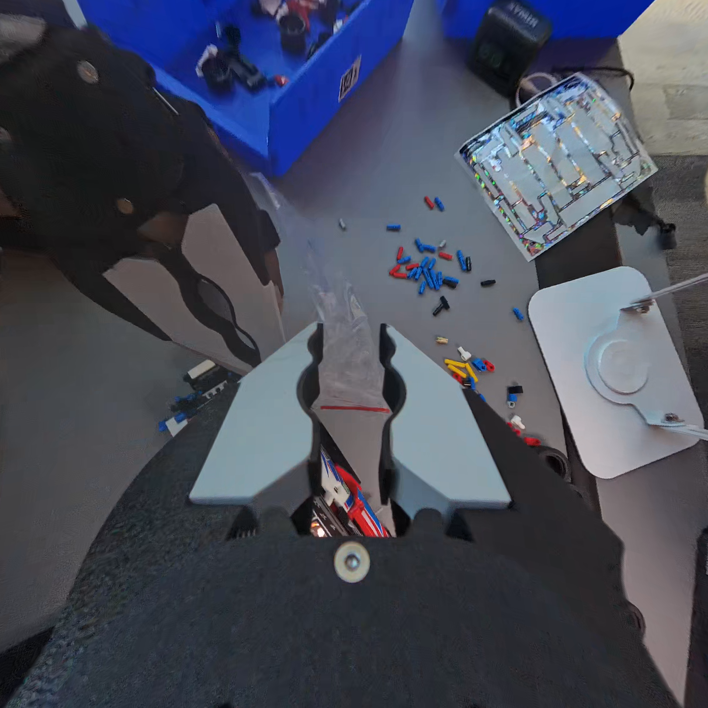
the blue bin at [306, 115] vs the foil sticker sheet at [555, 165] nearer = blue bin
